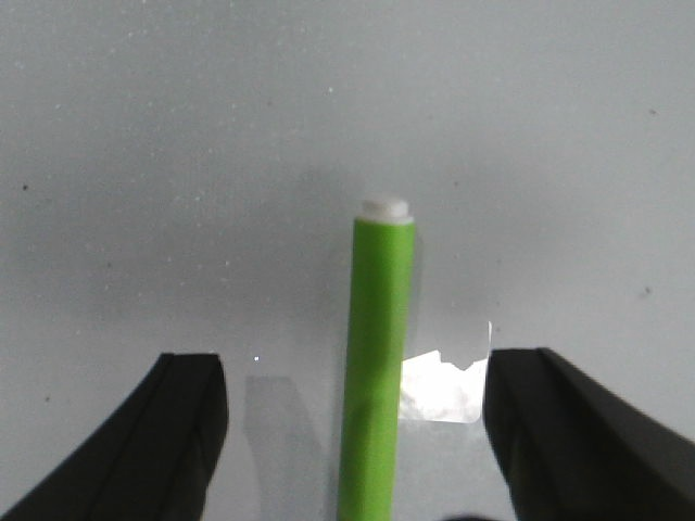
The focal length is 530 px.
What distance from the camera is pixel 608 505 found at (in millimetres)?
70

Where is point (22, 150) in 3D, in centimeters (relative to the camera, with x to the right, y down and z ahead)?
(-8.7, -2.6, 14.6)

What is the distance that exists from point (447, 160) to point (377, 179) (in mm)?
20

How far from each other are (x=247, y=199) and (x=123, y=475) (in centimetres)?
8.7

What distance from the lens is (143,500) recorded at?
0.231 ft

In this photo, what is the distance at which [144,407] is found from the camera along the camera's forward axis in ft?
0.30

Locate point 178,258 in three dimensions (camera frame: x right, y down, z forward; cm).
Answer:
(-4.7, 0.3, 15.1)

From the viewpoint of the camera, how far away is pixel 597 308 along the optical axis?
0.511ft

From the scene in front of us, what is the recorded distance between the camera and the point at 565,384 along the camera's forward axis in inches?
3.67

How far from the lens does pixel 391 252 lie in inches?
5.63

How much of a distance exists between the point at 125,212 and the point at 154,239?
11 millimetres

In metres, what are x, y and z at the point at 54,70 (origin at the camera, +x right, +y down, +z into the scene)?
(-0.077, -0.047, 0.143)

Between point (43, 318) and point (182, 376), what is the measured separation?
7.6 cm

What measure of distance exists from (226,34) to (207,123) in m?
0.02

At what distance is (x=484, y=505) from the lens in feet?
0.54

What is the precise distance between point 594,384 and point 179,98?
0.393ft

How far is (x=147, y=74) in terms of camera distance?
144 millimetres

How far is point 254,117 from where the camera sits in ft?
0.48
